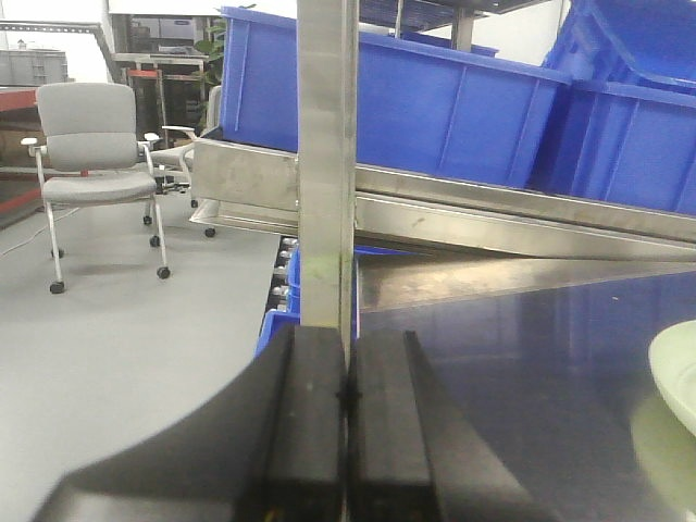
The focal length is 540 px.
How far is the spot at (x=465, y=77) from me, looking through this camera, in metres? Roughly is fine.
0.71
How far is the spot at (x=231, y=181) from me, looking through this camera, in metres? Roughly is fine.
0.64
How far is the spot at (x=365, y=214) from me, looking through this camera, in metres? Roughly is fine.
0.62
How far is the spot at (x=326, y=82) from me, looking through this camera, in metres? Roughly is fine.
0.56
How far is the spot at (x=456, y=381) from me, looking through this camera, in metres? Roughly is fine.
0.38
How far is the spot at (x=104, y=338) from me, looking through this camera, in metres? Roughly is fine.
2.03
